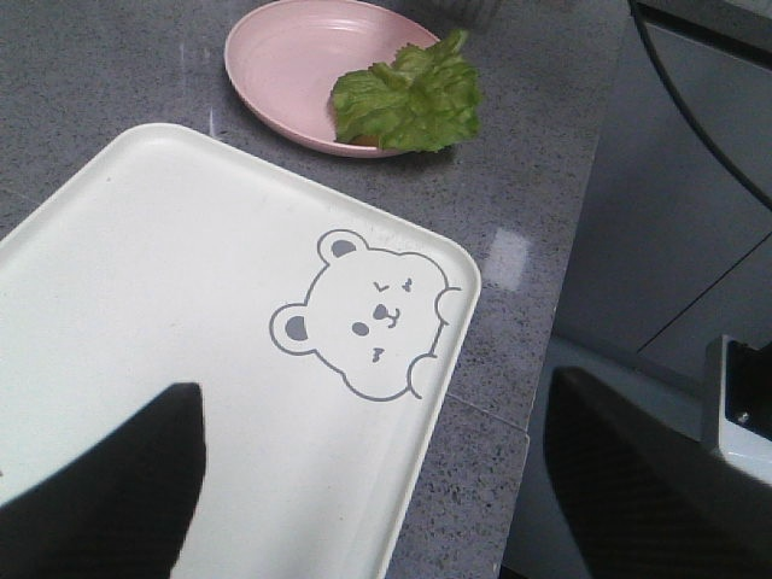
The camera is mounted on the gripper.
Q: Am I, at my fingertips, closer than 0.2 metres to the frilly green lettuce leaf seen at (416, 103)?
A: no
